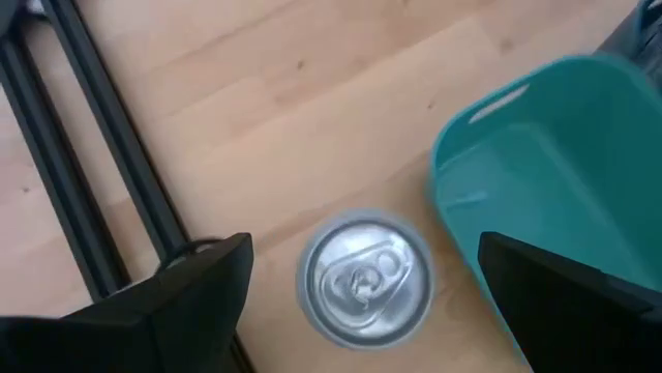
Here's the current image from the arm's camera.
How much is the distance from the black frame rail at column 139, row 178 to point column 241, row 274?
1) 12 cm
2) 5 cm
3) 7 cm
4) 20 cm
4
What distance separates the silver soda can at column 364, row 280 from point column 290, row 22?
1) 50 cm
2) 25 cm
2
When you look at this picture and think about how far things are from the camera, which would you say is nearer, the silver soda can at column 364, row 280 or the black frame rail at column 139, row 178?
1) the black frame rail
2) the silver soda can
2
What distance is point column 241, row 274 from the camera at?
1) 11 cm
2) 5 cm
1
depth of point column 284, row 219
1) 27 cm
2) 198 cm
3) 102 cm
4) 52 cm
1
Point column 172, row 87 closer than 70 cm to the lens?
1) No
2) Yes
2
